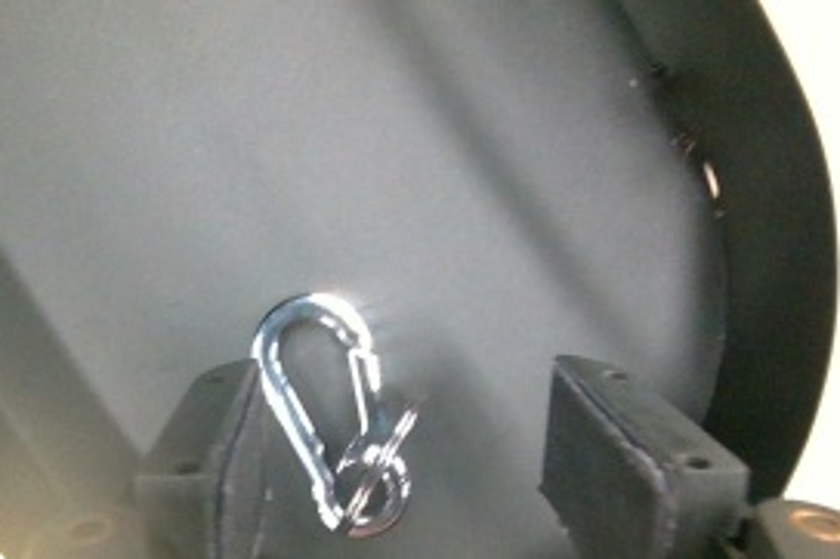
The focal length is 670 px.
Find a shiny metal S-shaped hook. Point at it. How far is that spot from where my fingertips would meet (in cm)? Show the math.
Where the fingertips would meet: at (401, 409), depth ≈ 11.2 cm
Shiny metal S-shaped hook: at (365, 486), depth ≈ 14.0 cm
Forward = object depth − fingertip depth = 14.0 − 11.2 = 2.8 cm
Right of the fingertips ≈ -0.5 cm
Down from the fingertips ≈ 1.8 cm
Distance = √(forward² + right² + down²) = √(2.8² + (-0.5)² + 1.8²) = 3.4 cm
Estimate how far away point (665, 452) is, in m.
0.07
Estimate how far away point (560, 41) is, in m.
0.14
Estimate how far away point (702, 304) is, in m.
0.14
